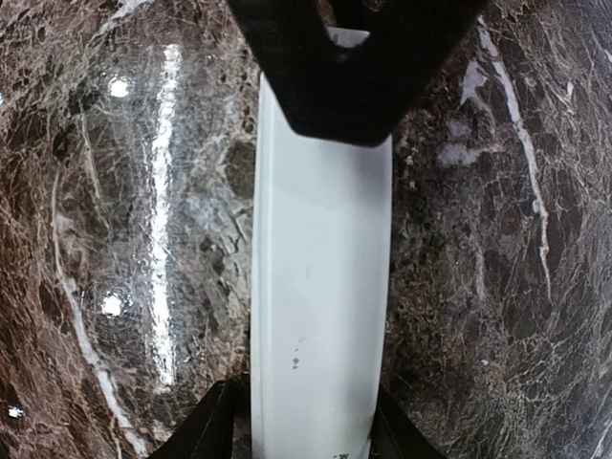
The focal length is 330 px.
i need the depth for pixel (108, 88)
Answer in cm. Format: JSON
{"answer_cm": 9.0}
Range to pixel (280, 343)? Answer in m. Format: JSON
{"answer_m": 0.070}
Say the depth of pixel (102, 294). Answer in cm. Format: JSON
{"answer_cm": 9.2}
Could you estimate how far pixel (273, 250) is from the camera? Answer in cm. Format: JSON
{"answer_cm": 7.0}
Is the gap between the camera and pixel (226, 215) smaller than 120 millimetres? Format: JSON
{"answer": true}
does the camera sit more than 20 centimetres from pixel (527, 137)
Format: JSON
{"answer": false}
